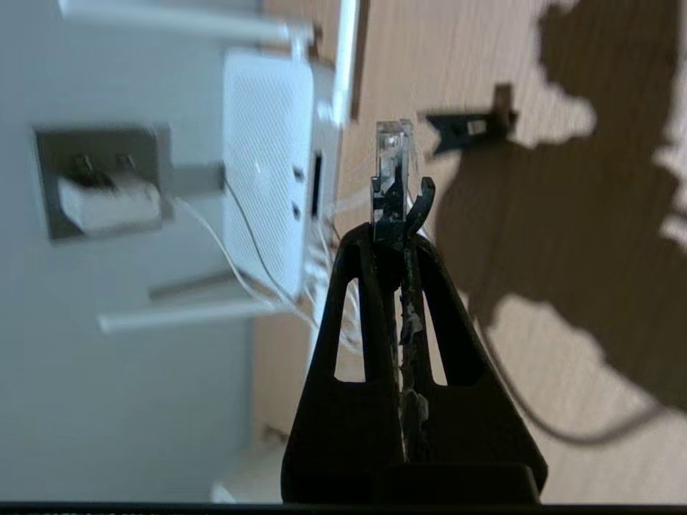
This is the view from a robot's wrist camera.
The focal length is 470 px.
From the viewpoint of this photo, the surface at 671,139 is 23.7 centimetres away.
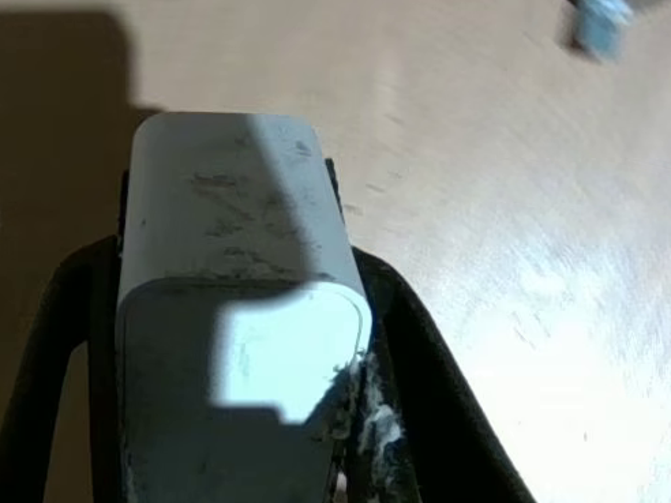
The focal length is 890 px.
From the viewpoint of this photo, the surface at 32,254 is 29.9 centimetres away.
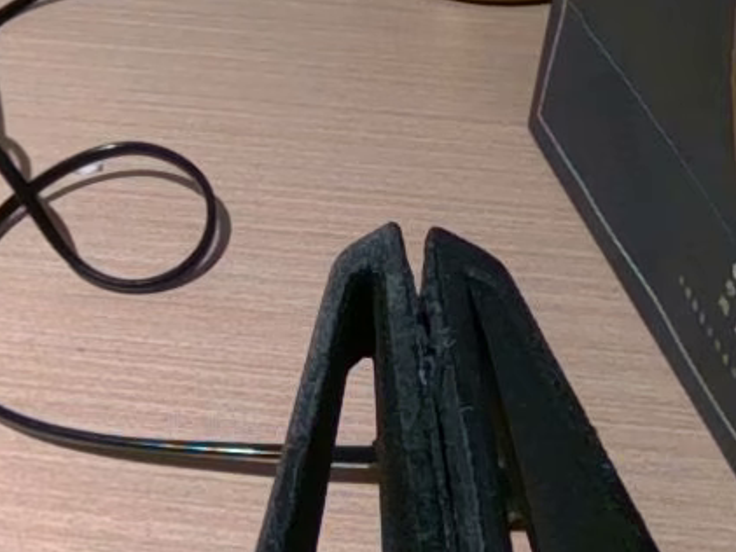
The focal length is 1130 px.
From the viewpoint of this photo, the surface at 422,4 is 49.3 centimetres away.
